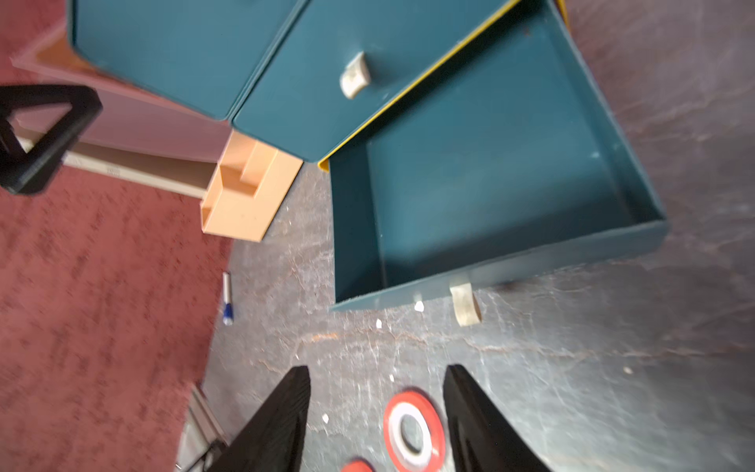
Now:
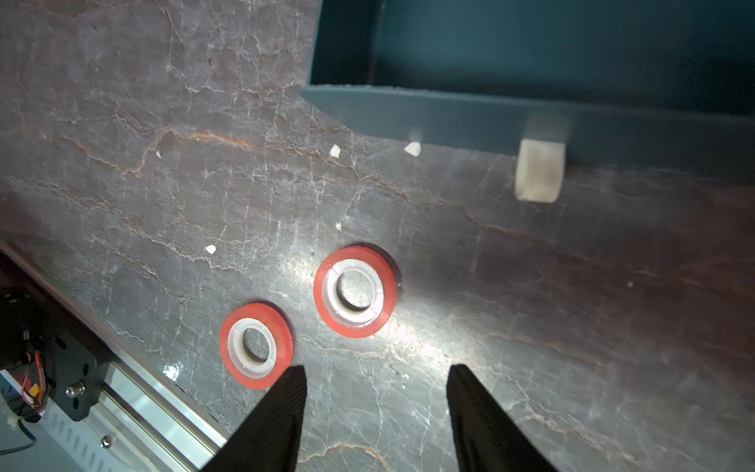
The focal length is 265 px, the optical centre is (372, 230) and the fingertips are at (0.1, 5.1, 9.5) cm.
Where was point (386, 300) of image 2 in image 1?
[433, 436]
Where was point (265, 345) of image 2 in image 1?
out of view
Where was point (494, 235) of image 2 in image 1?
[492, 355]
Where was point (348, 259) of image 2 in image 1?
[400, 405]
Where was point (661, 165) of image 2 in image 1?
[563, 266]
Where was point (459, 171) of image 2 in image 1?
[450, 312]
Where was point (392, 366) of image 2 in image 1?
out of view
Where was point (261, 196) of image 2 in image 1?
[347, 368]
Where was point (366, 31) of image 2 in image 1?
[373, 251]
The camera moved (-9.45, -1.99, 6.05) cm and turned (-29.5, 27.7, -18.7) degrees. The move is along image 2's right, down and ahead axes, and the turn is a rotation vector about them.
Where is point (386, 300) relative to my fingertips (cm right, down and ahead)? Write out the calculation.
In image 1: (433, 436)
Lens distortion: small
Without the rotation = (433, 436) rotated by (29.5, -27.7, 18.7) degrees = (264, 262)
Disparity in x = 264 - 386 = -122 px
Pixels from centre = 264 - 372 = -108 px
Depth = (focal length * move right - pixels from centre * move ahead) / disparity = (265 * (-9.45) - (-108) * 6.05) / (-122) = (-2504.25 - (-653.4)) / (-122) = -1850.85 / (-122) = 15.2 cm
Right of the camera: about 0.8 cm
Down from the camera: about 3.7 cm
From the fingertips = (right, down, depth) - fingertips = (0.8, 3.7, 15.2) - (0.1, 5.1, 9.5) = (0.7, -1.4, 5.7) cm
Between the fingers? no
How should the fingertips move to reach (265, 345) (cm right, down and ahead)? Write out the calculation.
In image 1: out of view, so can't triangulate
Estimated depth: about 18.8 cm
Right of the camera: about -7.6 cm
Down from the camera: about 7.6 cm
From the fingertips = (right, down, depth) - fingertips = (-7.6, 7.6, 18.8) - (0.1, 5.1, 9.5) = (-7.7, 2.5, 9.3) cm
Between the fingers? no
